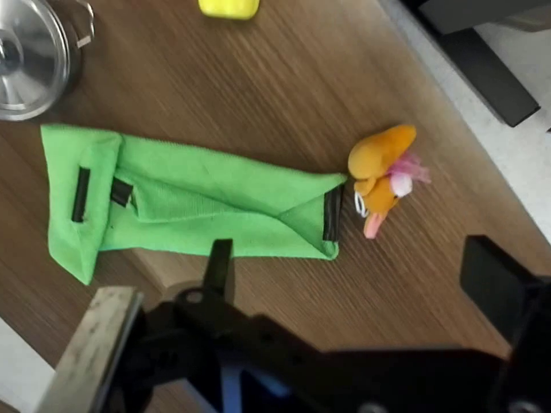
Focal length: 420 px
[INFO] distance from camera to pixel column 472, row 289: 15.5 cm.
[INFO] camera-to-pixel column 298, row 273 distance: 37.6 cm.
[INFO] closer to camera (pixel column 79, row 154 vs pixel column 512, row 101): Pixel column 79, row 154.
